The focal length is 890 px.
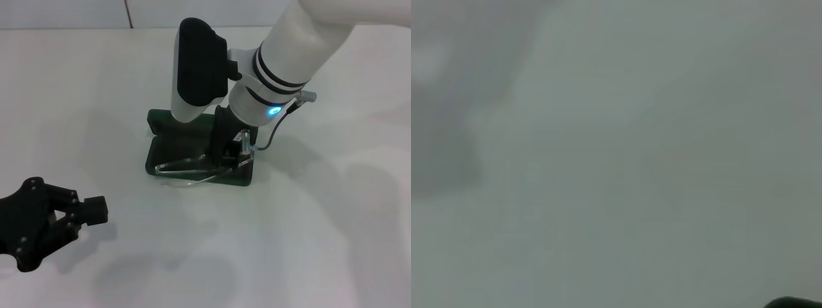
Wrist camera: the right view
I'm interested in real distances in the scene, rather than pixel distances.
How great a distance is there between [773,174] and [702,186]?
2.3 cm

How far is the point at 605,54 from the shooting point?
0.28 meters

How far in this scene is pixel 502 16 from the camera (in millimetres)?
279

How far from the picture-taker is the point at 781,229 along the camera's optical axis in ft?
0.85

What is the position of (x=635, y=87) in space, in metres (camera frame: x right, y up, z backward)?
(0.006, 0.020, -0.274)

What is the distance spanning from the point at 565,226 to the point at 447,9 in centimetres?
7.8

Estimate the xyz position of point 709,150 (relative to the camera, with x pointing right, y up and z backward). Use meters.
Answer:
(0.028, 0.001, -0.268)

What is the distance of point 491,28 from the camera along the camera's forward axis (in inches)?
10.89

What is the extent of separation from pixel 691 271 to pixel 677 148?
39mm

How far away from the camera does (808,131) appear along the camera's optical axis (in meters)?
0.28

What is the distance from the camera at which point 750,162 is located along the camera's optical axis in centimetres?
26.8

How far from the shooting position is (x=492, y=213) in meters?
0.25

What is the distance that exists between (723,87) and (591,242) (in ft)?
0.22

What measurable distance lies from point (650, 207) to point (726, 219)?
22 millimetres

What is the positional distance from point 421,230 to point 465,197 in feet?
0.05

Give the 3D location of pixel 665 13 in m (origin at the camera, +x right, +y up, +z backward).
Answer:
(0.016, 0.044, -0.287)

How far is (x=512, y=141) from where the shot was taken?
0.26 metres

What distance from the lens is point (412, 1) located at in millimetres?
277
